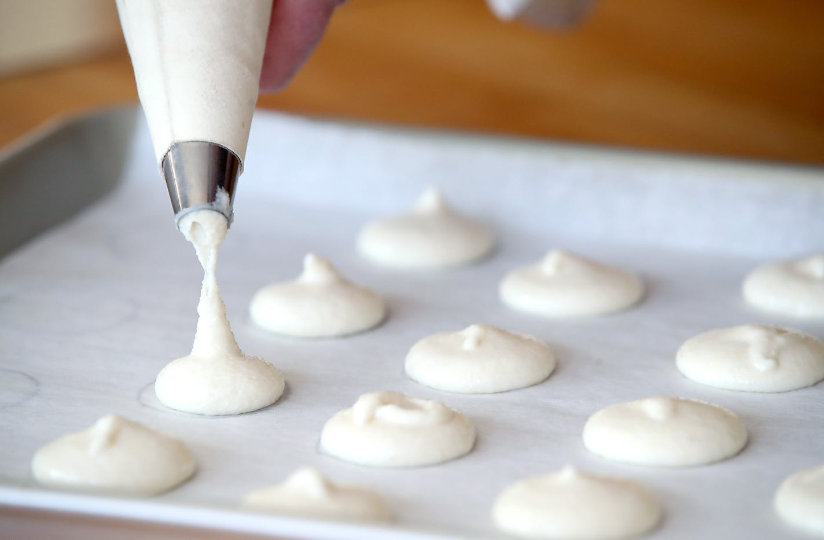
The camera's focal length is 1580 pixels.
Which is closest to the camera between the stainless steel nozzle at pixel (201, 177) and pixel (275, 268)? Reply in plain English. The stainless steel nozzle at pixel (201, 177) sits closer.
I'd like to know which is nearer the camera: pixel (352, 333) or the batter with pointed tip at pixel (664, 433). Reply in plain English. The batter with pointed tip at pixel (664, 433) is closest.
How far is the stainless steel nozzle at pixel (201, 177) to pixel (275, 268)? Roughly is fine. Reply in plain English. I'd say 6 in.
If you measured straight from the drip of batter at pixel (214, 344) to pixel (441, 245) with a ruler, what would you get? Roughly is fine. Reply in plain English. It's about 5 in.
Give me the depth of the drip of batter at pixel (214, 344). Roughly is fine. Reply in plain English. Somewhere near 18 in.
